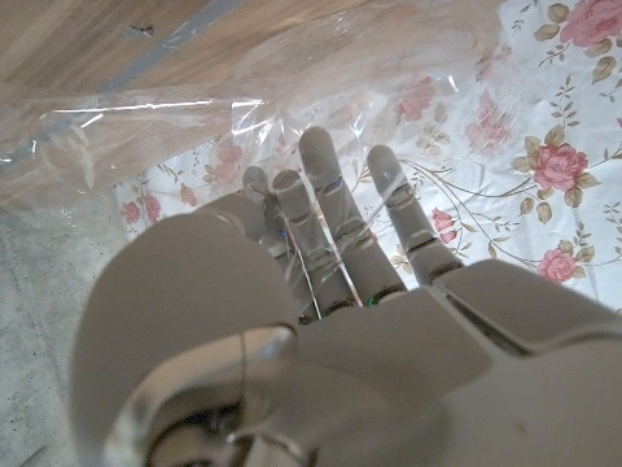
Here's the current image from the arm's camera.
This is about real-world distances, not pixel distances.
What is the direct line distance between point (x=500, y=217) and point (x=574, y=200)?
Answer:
I get 8.3 cm.
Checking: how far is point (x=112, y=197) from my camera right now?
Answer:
It's roughly 74.1 cm from the lens.
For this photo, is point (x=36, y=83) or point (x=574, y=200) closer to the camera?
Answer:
Point (x=36, y=83) is in front.
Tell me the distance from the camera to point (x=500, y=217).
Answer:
Estimated at 44.2 cm.
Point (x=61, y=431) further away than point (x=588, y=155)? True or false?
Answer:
true
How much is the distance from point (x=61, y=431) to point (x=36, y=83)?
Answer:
They're about 72.2 cm apart.
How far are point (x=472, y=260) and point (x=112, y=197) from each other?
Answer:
Around 83.5 cm, point to point.
